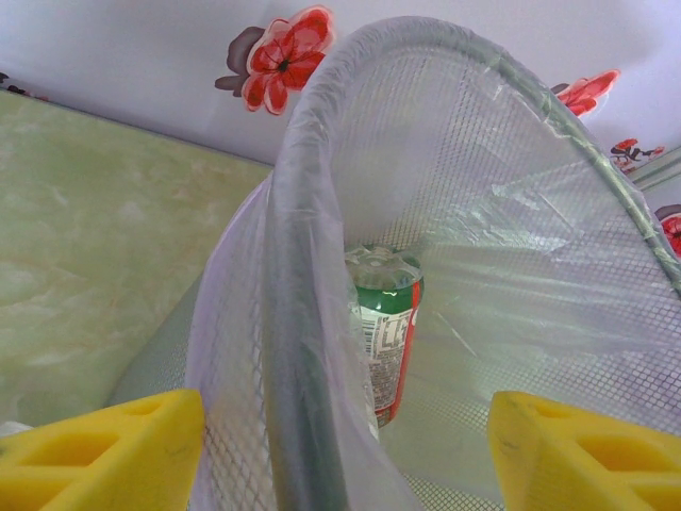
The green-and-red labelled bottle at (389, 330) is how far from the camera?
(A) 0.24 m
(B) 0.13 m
A
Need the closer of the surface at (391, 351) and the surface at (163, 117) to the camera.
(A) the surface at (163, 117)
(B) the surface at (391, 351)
B
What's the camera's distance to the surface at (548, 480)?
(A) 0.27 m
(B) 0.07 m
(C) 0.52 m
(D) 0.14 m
B
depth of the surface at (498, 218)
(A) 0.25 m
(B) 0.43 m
A
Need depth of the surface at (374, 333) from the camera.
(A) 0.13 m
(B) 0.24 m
B
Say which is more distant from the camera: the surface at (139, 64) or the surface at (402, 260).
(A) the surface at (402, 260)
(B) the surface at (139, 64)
B
